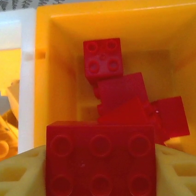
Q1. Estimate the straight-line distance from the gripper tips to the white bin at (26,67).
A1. From the fingertips, the distance to the white bin at (26,67) comes to 7.1 cm.

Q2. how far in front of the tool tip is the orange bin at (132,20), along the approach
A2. In the gripper's forward direction, the gap from the tips to the orange bin at (132,20) measures 6.3 cm.

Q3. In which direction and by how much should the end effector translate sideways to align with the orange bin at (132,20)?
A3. The left/right gap between the gripper fingers and the orange bin at (132,20) measures 2.4 cm right.

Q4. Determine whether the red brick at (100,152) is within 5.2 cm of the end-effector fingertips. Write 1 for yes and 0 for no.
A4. 1

